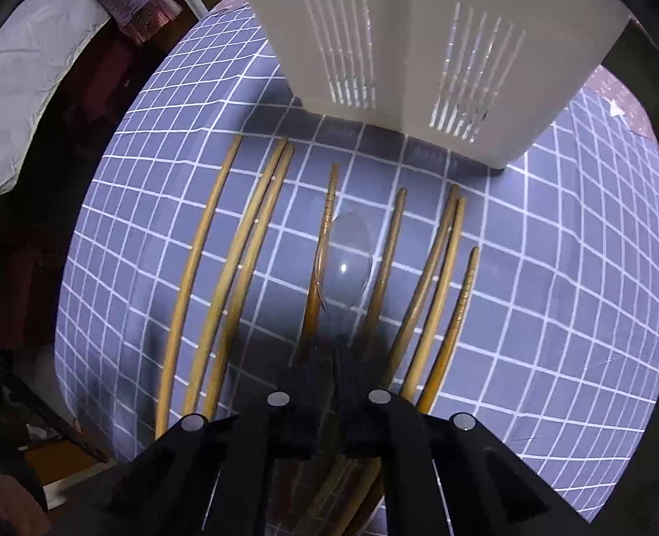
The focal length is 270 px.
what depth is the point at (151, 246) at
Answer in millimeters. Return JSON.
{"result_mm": 177}
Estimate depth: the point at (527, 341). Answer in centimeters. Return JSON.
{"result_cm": 13.1}
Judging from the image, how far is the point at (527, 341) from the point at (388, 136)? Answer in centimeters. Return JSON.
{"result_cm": 15.6}
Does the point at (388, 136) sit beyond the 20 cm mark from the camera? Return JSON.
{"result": false}
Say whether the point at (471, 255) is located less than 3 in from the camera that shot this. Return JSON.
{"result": false}
